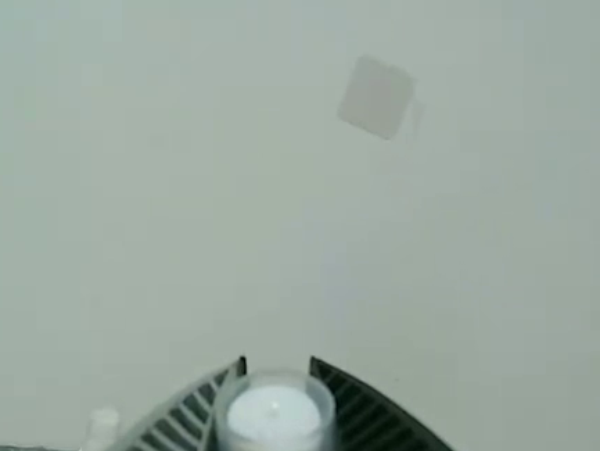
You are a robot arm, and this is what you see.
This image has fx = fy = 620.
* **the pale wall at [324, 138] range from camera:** 50.6 centimetres
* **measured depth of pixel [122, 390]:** 50.9 centimetres
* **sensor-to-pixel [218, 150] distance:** 48.7 centimetres
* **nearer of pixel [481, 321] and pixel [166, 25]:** pixel [166, 25]
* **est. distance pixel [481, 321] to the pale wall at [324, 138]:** 23.2 centimetres
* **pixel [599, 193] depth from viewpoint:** 57.7 centimetres
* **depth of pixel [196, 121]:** 48.0 centimetres
